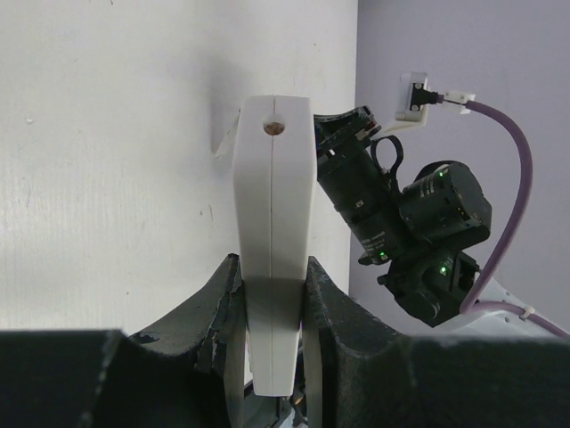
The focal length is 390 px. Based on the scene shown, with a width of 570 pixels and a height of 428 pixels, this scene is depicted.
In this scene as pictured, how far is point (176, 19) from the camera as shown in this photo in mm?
352

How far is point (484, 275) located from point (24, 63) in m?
0.418

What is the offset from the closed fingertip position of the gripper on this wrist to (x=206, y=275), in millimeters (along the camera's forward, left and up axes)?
(275, 86, -50)

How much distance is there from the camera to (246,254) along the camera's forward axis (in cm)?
10.4

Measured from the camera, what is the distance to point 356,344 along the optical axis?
2.56 inches

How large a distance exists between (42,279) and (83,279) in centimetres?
3.3

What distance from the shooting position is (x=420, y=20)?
79.4 cm

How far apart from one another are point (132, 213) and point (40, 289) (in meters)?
0.095

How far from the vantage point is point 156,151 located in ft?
1.135

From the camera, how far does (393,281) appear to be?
38.4cm

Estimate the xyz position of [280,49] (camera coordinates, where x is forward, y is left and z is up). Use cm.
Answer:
(52.8, 0.7, 23.1)

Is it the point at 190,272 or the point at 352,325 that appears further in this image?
the point at 190,272

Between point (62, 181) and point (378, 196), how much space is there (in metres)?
0.271

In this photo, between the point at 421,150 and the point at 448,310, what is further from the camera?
the point at 421,150

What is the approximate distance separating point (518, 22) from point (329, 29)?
14.56 inches

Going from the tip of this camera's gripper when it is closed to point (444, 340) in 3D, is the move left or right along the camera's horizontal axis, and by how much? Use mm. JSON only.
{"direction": "right", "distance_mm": 16}

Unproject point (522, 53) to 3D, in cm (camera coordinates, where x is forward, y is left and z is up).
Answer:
(71.8, -45.7, 30.8)

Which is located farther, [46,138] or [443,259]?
[443,259]

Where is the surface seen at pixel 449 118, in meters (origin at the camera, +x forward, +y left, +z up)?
(0.789, -0.344, 0.201)

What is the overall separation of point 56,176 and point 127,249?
0.089 meters

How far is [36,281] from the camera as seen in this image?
25.6 cm

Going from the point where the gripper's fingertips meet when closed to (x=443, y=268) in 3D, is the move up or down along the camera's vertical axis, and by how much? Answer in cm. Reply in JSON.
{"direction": "down", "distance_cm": 3.4}

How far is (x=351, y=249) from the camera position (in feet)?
2.903

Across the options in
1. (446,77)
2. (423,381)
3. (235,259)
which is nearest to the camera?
(423,381)

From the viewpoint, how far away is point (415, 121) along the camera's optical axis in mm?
344

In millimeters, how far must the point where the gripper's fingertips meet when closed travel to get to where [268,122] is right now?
69

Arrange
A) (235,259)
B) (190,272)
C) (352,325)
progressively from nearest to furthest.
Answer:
(352,325) < (235,259) < (190,272)
